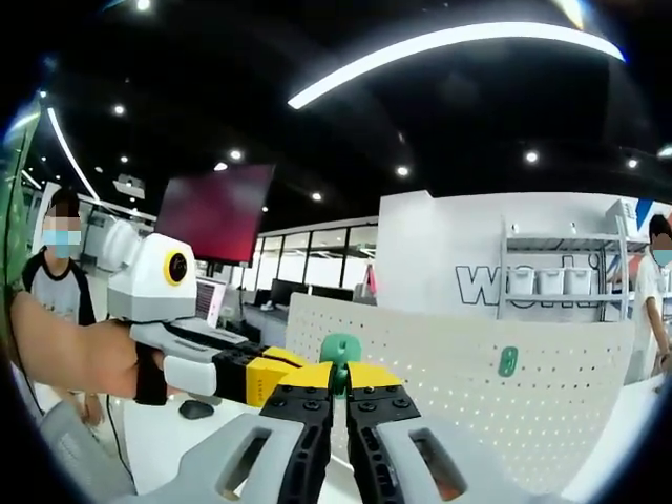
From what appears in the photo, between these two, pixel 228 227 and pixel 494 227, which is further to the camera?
pixel 494 227

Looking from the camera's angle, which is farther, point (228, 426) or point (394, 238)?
point (394, 238)

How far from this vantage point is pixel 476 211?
238.3cm

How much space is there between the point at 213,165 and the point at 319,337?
385.2cm

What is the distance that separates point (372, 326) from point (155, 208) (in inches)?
246.97

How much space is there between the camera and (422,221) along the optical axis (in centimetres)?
273.6

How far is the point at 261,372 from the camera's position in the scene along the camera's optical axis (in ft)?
0.351

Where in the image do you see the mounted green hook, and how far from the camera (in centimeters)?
(508, 361), 21.5 centimeters

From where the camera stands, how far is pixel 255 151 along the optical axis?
2.817m

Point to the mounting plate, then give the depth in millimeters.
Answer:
[473, 399], 232 millimeters

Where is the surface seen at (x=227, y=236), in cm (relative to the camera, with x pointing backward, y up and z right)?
(-64.7, 7.5, -36.0)

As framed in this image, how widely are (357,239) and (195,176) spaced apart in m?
3.495

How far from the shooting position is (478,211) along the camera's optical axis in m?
2.367

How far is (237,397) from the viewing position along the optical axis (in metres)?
0.100

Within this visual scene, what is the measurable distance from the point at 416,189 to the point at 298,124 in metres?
1.815

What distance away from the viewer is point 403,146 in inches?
91.78

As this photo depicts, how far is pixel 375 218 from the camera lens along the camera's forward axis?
155.39 inches

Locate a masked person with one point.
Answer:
(54, 273)

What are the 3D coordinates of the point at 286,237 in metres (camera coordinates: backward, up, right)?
(-5.466, 0.560, -1.343)

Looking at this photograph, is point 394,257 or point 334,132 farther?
point 394,257
